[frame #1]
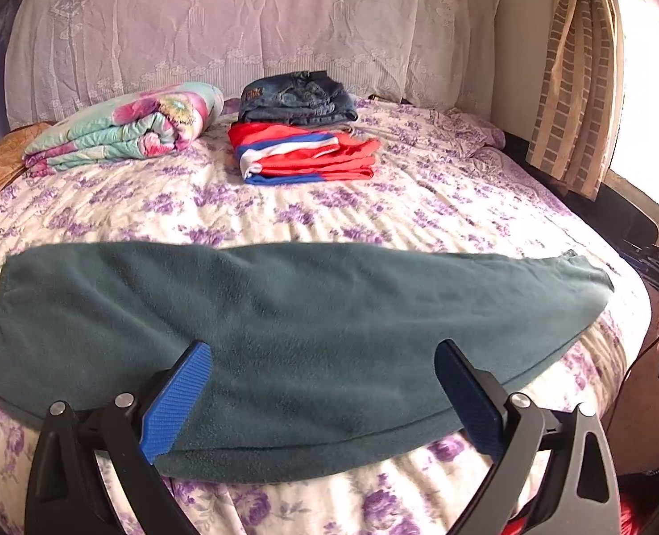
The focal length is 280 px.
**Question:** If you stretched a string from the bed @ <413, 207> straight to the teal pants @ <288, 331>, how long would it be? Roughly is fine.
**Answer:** 274 millimetres

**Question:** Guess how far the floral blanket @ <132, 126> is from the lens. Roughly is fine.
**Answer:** 349 millimetres

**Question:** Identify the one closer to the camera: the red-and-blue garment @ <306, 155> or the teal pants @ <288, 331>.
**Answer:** the teal pants

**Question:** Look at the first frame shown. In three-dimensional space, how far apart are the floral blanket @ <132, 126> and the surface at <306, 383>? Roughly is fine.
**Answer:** 512 millimetres

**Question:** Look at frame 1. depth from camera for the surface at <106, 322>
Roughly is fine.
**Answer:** 109 millimetres

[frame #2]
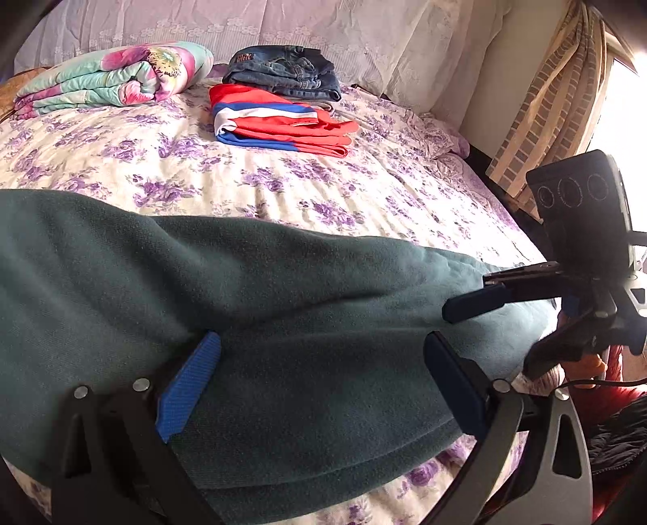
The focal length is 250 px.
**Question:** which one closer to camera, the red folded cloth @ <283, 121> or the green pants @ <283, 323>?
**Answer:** the green pants

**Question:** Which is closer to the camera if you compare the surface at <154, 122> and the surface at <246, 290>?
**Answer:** the surface at <246, 290>

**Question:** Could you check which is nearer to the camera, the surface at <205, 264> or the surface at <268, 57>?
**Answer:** the surface at <205, 264>

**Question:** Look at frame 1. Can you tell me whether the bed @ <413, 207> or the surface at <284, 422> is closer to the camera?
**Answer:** the surface at <284, 422>

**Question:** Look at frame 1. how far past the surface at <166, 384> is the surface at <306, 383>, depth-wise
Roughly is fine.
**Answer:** 55 millimetres

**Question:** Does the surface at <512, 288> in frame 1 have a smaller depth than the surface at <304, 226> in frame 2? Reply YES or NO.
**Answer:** NO

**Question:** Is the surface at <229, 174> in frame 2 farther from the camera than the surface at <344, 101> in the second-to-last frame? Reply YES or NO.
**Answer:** NO

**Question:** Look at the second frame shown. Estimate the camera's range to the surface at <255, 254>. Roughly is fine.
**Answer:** 122 millimetres

